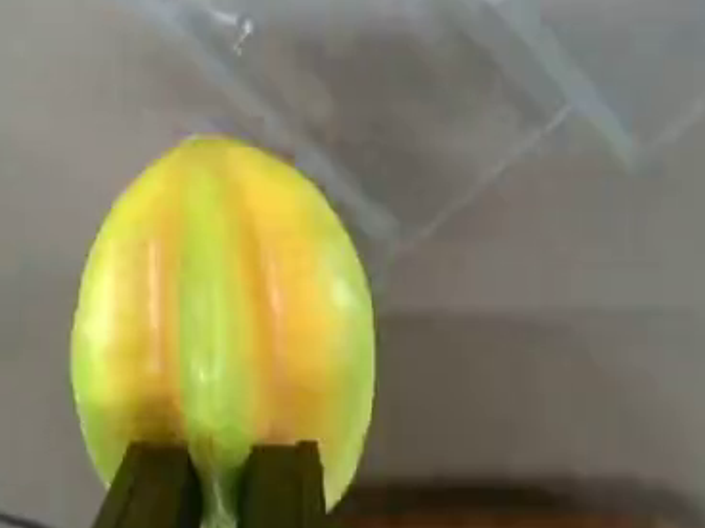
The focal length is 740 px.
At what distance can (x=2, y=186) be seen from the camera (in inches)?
12.09

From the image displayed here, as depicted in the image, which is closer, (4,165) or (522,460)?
(4,165)

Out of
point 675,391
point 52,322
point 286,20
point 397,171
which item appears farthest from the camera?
point 675,391

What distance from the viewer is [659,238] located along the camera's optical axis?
1.087 ft

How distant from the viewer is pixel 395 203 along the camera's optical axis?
1.046 feet

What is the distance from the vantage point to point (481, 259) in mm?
332

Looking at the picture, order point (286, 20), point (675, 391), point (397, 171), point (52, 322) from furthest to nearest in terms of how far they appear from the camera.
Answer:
1. point (675, 391)
2. point (52, 322)
3. point (397, 171)
4. point (286, 20)

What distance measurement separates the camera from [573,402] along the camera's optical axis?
1.199ft

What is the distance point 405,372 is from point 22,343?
0.183m

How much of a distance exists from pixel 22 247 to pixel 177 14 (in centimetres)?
12.7

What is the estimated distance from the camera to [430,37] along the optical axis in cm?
29.1

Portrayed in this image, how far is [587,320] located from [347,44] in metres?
0.164

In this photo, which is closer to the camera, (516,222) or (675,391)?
(516,222)

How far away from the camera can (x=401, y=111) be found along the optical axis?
11.91 inches

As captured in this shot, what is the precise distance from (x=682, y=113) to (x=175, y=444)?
0.831 feet

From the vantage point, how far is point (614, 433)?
0.374m

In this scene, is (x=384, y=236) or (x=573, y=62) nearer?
(x=573, y=62)

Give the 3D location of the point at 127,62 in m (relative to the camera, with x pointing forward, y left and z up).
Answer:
(0.288, 0.091, 0.081)

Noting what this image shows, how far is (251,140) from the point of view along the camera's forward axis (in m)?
0.305

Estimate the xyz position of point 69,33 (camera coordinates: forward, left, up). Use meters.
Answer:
(0.282, 0.113, 0.092)

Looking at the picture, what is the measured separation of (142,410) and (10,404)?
0.249 meters

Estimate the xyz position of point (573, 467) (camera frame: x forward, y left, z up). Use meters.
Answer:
(0.381, -0.108, -0.101)

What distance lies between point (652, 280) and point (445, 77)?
13.1 cm
